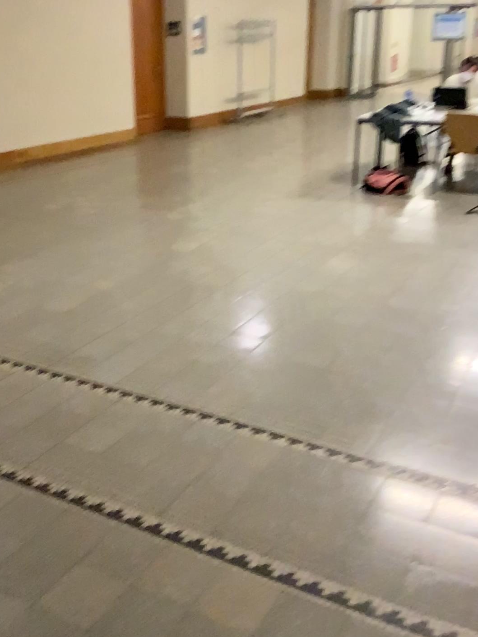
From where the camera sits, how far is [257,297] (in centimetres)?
452

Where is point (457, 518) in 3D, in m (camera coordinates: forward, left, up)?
(2.53, -0.75, -0.68)

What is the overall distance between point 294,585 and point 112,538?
2.01ft

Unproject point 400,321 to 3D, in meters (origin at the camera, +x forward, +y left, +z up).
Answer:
(4.20, -0.93, -0.02)

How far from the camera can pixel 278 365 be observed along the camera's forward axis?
3632mm

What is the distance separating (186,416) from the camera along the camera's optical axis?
3142mm

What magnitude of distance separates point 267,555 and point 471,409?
1349 mm

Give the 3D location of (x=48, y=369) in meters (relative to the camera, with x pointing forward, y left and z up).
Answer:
(3.54, 0.94, -0.25)

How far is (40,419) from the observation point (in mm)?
3087

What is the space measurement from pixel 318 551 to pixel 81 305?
8.16ft

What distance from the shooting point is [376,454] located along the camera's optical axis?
2904 mm

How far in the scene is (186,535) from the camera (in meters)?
2.41

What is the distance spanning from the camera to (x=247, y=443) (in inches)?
116

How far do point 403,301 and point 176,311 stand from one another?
4.65 ft

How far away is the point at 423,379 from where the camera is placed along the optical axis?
139 inches

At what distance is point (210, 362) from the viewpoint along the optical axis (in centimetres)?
365
